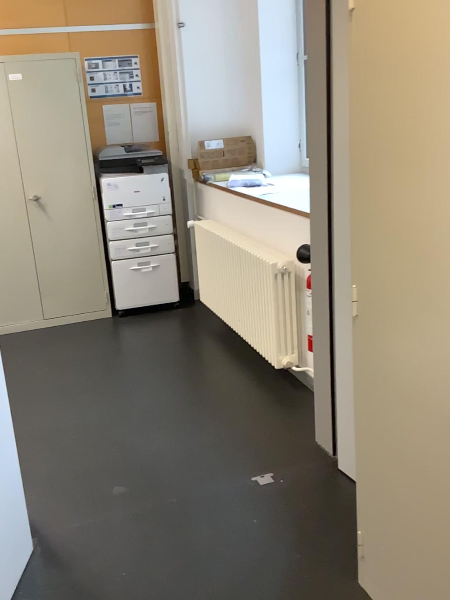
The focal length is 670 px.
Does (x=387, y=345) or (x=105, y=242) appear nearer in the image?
(x=387, y=345)

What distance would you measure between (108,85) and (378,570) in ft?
12.5

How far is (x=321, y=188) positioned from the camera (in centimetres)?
261

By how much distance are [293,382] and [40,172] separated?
2.35 metres

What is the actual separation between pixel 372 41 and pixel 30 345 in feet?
11.4

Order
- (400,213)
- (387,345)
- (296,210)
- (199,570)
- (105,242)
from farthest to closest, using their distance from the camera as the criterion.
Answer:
1. (105,242)
2. (296,210)
3. (199,570)
4. (387,345)
5. (400,213)

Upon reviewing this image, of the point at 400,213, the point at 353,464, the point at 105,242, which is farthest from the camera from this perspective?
the point at 105,242

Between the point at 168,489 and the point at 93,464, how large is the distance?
42 centimetres

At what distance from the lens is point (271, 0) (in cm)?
468

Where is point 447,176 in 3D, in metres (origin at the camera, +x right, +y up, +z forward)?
(0.46, 0.26, 1.39)

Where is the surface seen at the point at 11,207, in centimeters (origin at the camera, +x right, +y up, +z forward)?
(-149, 65, 461)

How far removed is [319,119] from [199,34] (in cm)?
267

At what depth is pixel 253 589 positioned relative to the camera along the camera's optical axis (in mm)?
2148

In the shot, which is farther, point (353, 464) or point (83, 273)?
point (83, 273)

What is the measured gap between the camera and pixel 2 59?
4.43 meters

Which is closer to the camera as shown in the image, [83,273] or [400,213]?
[400,213]

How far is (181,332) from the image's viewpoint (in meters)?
4.56

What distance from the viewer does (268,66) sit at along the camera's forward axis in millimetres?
4774

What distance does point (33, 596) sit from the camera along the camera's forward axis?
2164 millimetres

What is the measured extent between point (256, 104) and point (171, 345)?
6.26 ft

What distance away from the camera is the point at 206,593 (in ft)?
7.04

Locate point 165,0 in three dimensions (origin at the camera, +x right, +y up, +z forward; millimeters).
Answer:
(-430, 2162, 4773)

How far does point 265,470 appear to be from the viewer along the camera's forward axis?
283cm
